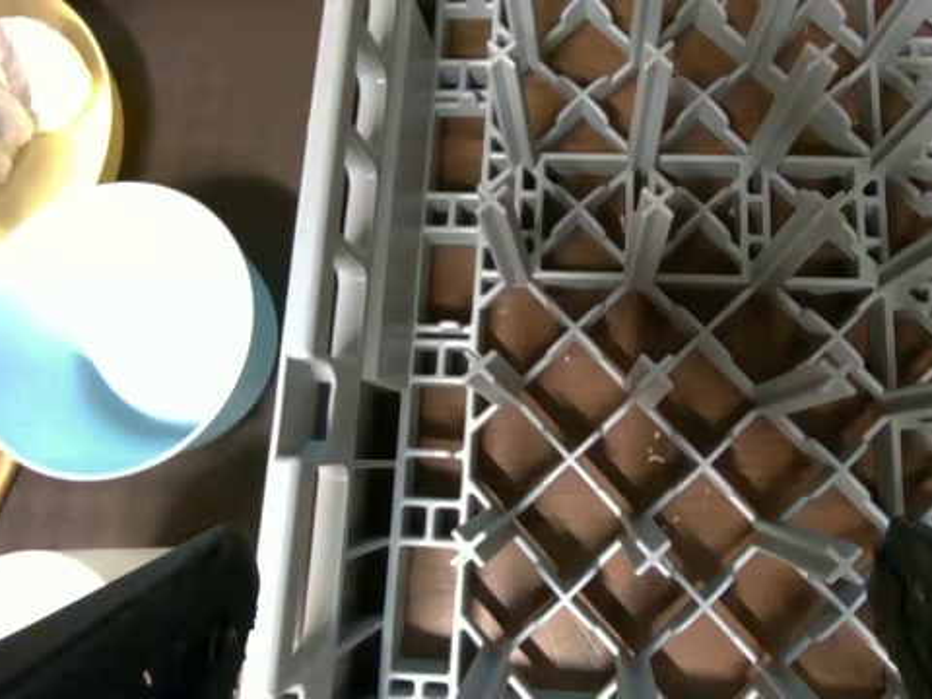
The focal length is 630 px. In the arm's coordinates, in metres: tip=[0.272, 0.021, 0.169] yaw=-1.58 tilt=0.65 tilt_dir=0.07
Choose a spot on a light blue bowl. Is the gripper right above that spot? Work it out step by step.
Light blue bowl: pixel (57, 414)
Spot straight below the gripper: (579, 518)
Offset right in the picture ≈ -0.220 m
Offset up in the picture ≈ 0.040 m
Picture right, in the arm's axes = (cos(yaw), sin(yaw)) = (cos(-1.58), sin(-1.58)) = (-0.009, -1.000)
Picture up, in the arm's axes = (-sin(yaw), cos(yaw)) = (1.000, -0.009)
Move = offset right * picture right + offset up * picture up = -0.220 * (-0.009, -1.000) + 0.040 * (1.000, -0.009) = (0.042, 0.220) m
Goal = tip + move = (0.272, 0.021) + (0.042, 0.220) = (0.314, 0.241) m
Length of the move = sqrt(0.042^2 + 0.220^2) = 0.224 m
Lined up (within 0.02 m)? 0.224 >= 0.02, so no
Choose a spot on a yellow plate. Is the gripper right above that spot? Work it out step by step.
Yellow plate: pixel (68, 158)
Spot straight below the gripper: (579, 518)
Offset right in the picture ≈ -0.252 m
Offset up in the picture ≈ 0.168 m
Picture right, in the arm's axes = (cos(yaw), sin(yaw)) = (cos(-1.58), sin(-1.58)) = (-0.009, -1.000)
Picture up, in the arm's axes = (-sin(yaw), cos(yaw)) = (1.000, -0.009)
Move = offset right * picture right + offset up * picture up = -0.252 * (-0.009, -1.000) + 0.168 * (1.000, -0.009) = (0.170, 0.250) m
Goal = tip + move = (0.272, 0.021) + (0.170, 0.250) = (0.442, 0.271) m
Length of the move = sqrt(0.170^2 + 0.250^2) = 0.302 m
Lined up (within 0.02 m)? 0.302 >= 0.02, so no
